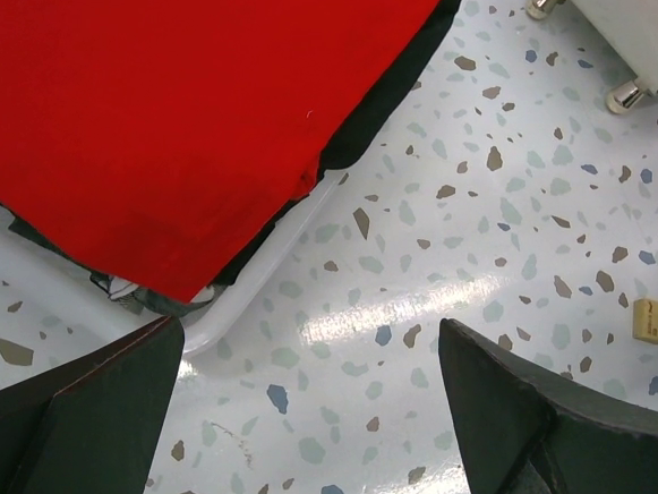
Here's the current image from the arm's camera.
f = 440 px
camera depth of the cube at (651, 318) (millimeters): 347
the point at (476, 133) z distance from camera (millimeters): 396
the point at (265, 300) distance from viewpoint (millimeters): 330
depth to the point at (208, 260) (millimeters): 205
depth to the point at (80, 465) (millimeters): 87
